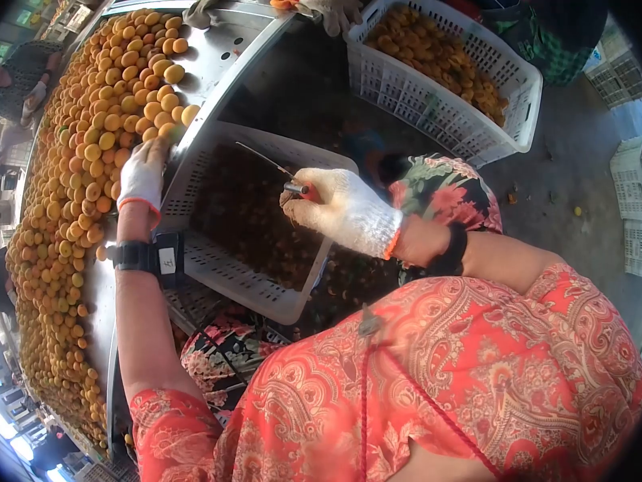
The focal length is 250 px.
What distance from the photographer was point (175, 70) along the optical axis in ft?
1.059

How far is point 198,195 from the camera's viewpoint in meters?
0.790

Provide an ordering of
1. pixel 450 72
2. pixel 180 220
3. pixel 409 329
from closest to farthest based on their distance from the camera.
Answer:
pixel 409 329, pixel 450 72, pixel 180 220

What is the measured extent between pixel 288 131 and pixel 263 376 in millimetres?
738

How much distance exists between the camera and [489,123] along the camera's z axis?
41.5cm

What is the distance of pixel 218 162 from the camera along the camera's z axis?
734 mm

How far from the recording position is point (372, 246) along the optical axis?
0.232 m

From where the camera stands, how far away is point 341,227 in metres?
0.231

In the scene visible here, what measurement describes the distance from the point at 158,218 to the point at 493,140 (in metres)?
0.719

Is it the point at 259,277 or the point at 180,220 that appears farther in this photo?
the point at 180,220

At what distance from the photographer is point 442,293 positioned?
0.192 meters

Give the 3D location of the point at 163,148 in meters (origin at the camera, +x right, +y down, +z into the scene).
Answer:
(-0.223, -0.132, 0.281)

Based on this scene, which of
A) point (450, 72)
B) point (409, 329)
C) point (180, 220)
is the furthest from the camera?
point (180, 220)

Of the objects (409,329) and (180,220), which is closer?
(409,329)

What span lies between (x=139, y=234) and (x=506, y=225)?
95.8cm

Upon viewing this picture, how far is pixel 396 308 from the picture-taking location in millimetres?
214

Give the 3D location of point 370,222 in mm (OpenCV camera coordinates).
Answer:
(46, -17, 225)

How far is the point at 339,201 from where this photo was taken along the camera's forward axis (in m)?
0.231

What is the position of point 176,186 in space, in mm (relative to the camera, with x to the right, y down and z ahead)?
(-463, -177, 680)

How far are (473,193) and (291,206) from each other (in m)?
0.213

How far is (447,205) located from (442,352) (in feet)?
0.570

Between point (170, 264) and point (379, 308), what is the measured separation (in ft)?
0.788

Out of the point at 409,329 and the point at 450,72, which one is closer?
the point at 409,329
